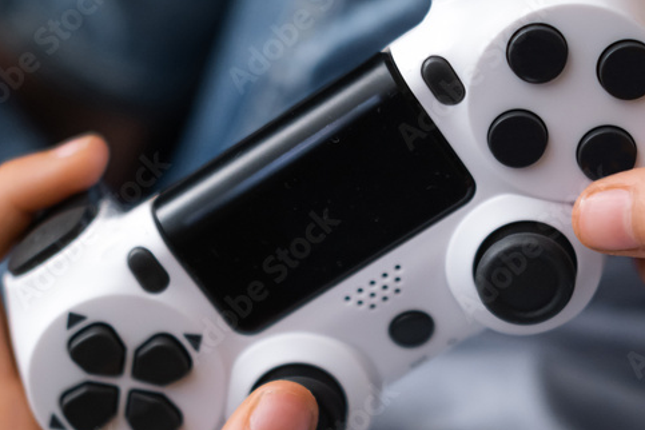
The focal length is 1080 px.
The spot at pixel (134, 330) sits 23 centimeters from the camera.
The black joystick cap @ (525, 273) has a depth from the camera of 22 centimeters.
The camera sees the white game controller at a depth of 23 centimeters.
The spot at pixel (370, 314) sits 23 centimeters from the camera.
From the look of it, the spot at pixel (231, 333) is 23 centimeters from the camera.
